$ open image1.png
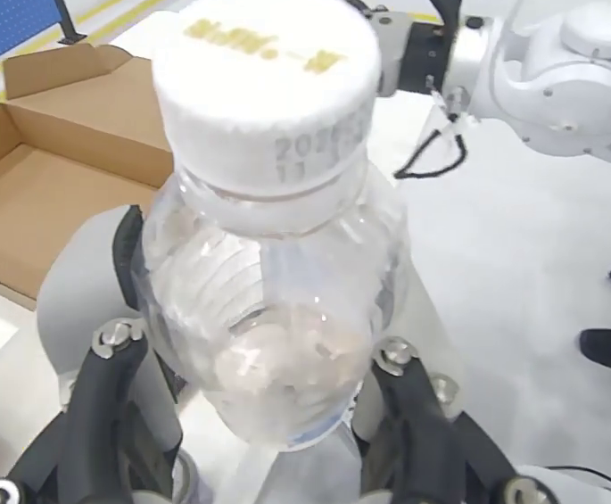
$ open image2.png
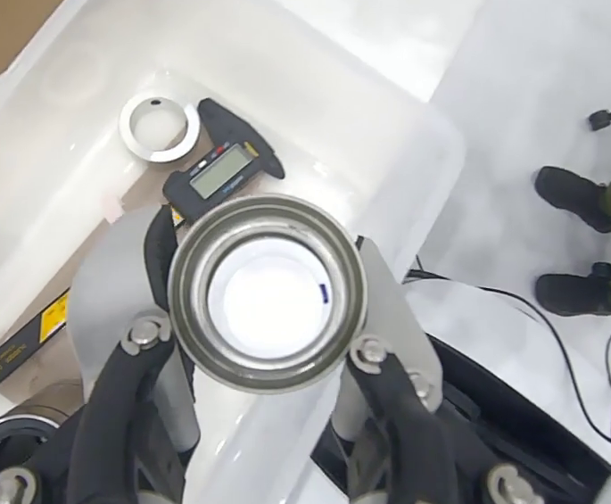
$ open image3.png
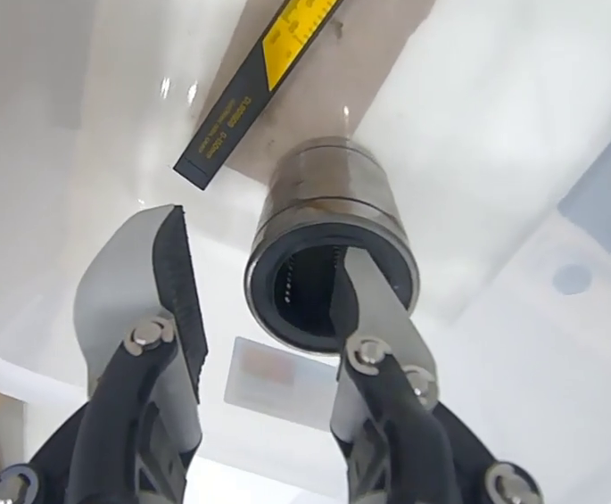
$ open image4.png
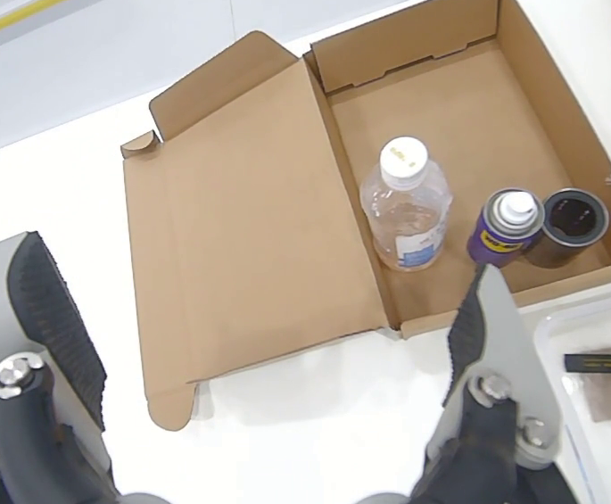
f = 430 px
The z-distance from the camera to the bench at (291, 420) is 43 centimeters.
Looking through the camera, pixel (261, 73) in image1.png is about 6 centimeters away.
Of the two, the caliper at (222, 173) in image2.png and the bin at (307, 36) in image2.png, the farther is the caliper.
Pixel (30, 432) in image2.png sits 17 centimeters from the camera.
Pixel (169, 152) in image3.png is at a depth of 18 centimeters.
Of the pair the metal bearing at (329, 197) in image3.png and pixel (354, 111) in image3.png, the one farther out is pixel (354, 111) in image3.png.
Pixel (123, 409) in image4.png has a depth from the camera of 46 centimeters.
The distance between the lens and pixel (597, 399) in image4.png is 37 centimeters.
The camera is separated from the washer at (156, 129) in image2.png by 27 centimeters.
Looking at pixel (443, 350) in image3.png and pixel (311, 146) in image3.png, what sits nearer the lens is pixel (311, 146) in image3.png.
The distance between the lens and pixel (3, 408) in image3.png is 28 centimeters.
